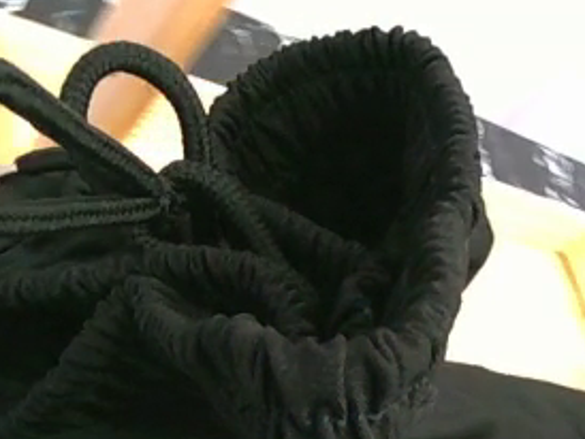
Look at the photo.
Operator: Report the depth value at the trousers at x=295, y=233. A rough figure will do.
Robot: Measured from the camera, the trousers at x=295, y=233 is 148 millimeters away.
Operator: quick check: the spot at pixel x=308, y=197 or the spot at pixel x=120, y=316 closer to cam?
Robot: Of the spot at pixel x=120, y=316 and the spot at pixel x=308, y=197, the one nearer the lens is the spot at pixel x=120, y=316.
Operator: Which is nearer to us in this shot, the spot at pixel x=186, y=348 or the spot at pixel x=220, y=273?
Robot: Between the spot at pixel x=186, y=348 and the spot at pixel x=220, y=273, the lens is nearest to the spot at pixel x=186, y=348.
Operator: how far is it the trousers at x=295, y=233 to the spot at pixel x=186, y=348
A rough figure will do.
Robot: The trousers at x=295, y=233 and the spot at pixel x=186, y=348 sit about 38 millimeters from each other.
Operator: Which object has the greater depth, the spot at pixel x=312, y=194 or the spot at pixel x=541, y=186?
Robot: Seen from the camera, of the spot at pixel x=312, y=194 and the spot at pixel x=541, y=186 the further one is the spot at pixel x=541, y=186.
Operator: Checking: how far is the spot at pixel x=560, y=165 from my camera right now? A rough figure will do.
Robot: Along the camera's viewing axis, the spot at pixel x=560, y=165 is 920 millimeters out.
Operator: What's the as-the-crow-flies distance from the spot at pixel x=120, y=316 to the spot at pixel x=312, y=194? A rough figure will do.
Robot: The estimated distance from the spot at pixel x=312, y=194 to the spot at pixel x=120, y=316 is 49 millimeters.
